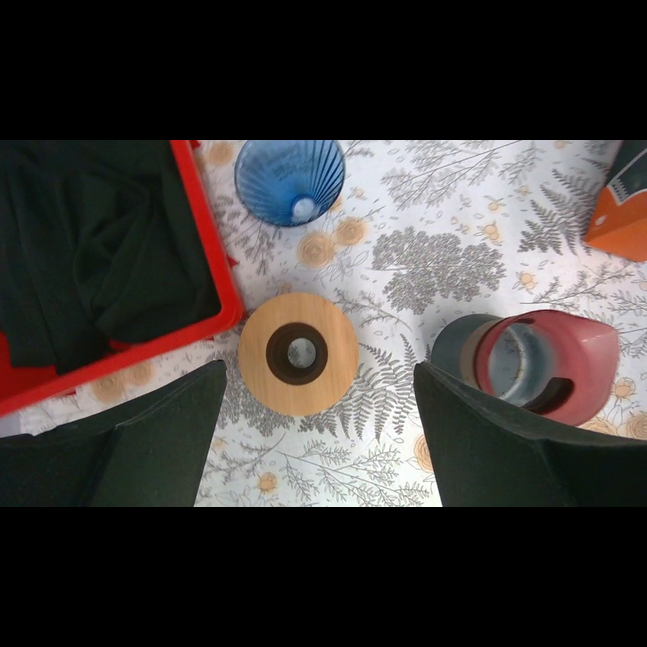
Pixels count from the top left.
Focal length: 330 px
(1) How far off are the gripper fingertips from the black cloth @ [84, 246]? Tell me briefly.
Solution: It measures 0.272 m.
